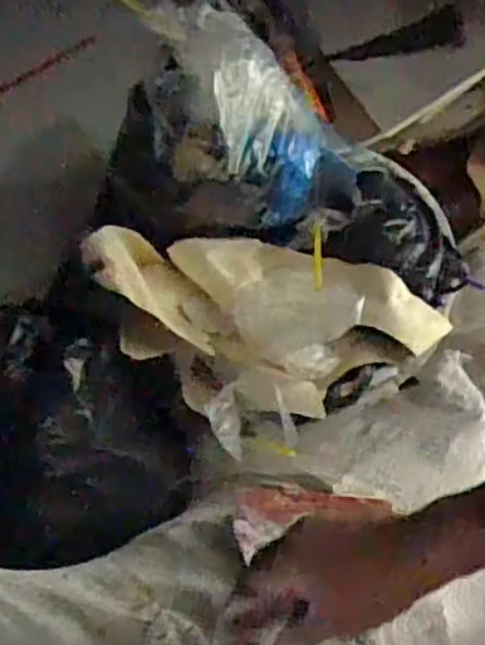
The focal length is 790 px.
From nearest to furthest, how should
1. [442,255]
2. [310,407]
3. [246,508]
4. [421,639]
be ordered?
[421,639]
[246,508]
[310,407]
[442,255]

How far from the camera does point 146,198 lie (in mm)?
873

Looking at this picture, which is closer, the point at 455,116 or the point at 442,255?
the point at 442,255

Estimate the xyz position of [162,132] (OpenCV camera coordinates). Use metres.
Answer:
(-0.081, -0.195, 0.837)

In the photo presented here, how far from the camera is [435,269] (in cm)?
85.2

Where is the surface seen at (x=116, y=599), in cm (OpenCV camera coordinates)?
(-9.5, 20.9, 58.6)

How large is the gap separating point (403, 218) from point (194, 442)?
0.34 metres

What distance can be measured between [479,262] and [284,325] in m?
0.56

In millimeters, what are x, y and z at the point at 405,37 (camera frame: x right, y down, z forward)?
(213, -371, 1045)

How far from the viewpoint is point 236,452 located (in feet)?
2.40

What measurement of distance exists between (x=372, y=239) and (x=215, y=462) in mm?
296

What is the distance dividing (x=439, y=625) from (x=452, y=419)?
204 millimetres

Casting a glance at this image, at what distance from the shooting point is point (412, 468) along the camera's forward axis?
0.66 m

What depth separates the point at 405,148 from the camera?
116.1 centimetres

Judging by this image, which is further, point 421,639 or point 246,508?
point 246,508

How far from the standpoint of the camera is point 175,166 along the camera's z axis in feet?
2.78

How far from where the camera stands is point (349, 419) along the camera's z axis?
77.0 centimetres

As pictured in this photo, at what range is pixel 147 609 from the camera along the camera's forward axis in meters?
0.57

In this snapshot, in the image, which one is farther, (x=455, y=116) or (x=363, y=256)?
(x=455, y=116)

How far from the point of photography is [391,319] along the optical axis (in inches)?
32.51

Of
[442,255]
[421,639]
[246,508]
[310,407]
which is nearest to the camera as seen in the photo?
[421,639]

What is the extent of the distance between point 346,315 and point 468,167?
21.95 inches

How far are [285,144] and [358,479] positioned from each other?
38.1 cm
